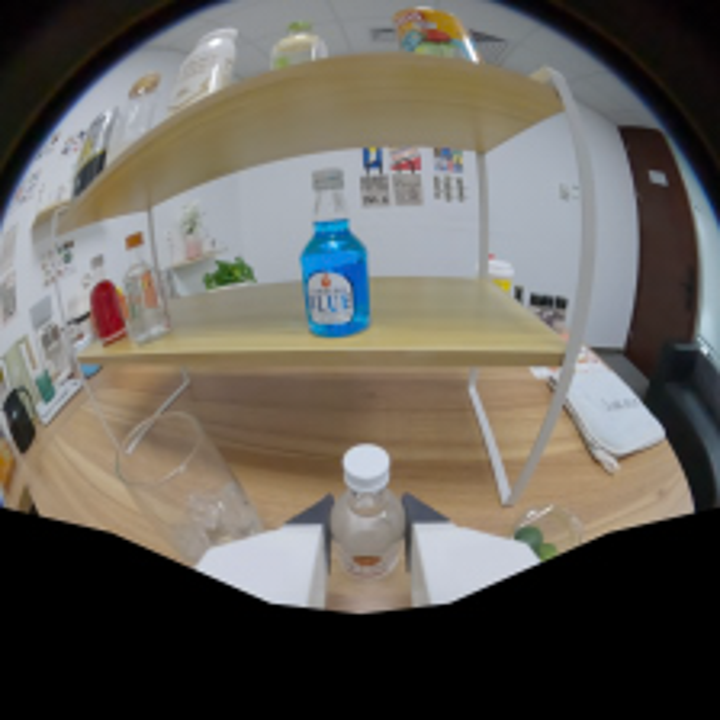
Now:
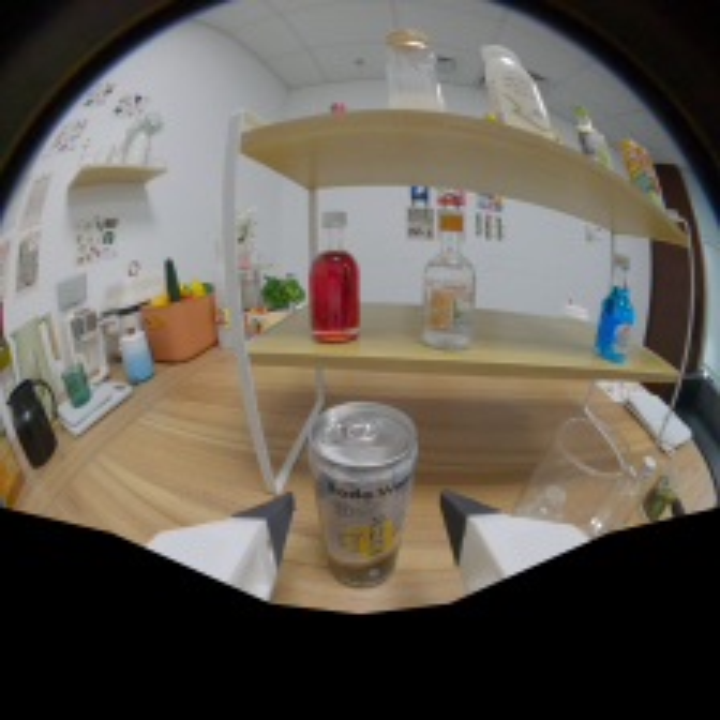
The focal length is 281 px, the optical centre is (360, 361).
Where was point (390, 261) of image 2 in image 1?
hidden
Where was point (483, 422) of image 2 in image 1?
[311, 401]
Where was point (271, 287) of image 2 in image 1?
[221, 271]
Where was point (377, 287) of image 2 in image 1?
hidden
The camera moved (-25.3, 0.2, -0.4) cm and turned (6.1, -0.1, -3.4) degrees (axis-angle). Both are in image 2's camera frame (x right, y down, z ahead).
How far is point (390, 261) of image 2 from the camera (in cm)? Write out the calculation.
Same point in image 1: hidden, so can't triangulate
Estimated depth: about 188.3 cm
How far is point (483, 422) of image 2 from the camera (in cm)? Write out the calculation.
Same point in image 1: (311, 401)
Lens distortion: too large to triangulate
Estimated depth: about 37.9 cm
